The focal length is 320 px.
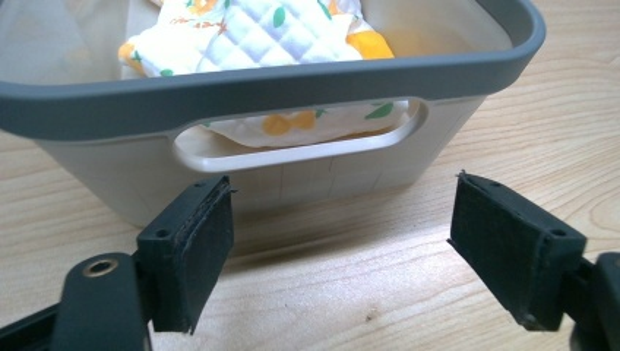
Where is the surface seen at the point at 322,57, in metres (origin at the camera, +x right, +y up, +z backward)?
(0.005, 0.048, -0.128)

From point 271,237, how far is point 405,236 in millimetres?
68

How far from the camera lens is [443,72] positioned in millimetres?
96

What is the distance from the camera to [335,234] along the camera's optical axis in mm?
159

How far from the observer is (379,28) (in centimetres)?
22.3

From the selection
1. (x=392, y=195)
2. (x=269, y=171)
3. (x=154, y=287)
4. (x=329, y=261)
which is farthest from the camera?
(x=392, y=195)

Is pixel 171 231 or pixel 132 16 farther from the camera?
pixel 132 16

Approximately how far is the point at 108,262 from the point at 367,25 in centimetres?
21.2

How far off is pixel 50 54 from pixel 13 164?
76mm

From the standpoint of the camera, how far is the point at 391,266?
0.500 ft

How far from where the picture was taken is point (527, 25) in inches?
4.75

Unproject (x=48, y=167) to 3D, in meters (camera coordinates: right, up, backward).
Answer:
(-0.137, 0.004, -0.165)

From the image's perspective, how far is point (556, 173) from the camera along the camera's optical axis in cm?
19.6

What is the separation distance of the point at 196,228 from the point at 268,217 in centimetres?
8.9

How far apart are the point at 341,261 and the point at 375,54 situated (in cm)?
13.3

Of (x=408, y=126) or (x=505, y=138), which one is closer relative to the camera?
(x=408, y=126)

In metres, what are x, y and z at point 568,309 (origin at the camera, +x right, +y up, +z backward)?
(0.054, -0.028, -0.066)

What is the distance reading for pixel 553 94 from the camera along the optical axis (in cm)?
24.1

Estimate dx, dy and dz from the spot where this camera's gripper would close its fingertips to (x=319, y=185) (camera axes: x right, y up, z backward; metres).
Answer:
(-0.005, 0.003, -0.032)

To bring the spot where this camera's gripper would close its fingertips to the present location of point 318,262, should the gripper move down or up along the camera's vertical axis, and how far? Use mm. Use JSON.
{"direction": "down", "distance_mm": 34}

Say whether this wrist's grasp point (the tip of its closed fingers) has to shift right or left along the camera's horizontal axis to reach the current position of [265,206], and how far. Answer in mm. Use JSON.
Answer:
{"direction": "left", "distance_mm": 32}

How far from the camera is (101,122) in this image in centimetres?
8.0

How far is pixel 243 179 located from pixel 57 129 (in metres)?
0.059

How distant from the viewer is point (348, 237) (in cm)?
15.9

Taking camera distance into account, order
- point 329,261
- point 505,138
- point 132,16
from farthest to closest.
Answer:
point 132,16
point 505,138
point 329,261

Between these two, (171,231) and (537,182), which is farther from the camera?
(537,182)

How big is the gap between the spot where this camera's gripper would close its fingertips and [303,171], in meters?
0.021
